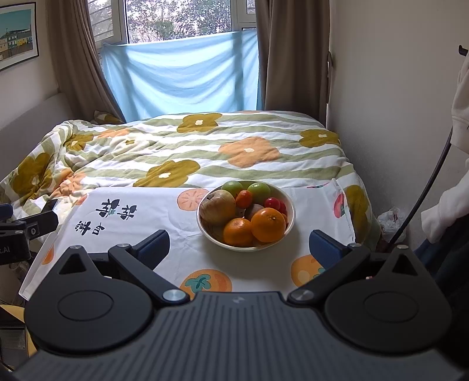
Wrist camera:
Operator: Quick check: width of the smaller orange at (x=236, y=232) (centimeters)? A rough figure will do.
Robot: The width of the smaller orange at (x=236, y=232) is 5 cm.
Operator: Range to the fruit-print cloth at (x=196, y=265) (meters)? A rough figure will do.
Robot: The depth of the fruit-print cloth at (x=196, y=265) is 0.38 m.
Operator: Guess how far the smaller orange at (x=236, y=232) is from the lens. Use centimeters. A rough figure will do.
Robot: From the lens, the smaller orange at (x=236, y=232) is about 38 cm away.
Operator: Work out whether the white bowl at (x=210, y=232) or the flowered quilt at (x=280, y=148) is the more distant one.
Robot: Seen from the camera, of the white bowl at (x=210, y=232) and the flowered quilt at (x=280, y=148) the further one is the flowered quilt.
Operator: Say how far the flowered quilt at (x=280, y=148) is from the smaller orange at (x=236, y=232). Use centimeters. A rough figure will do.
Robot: The segment joining the flowered quilt at (x=280, y=148) and the smaller orange at (x=236, y=232) has a length of 76 cm.
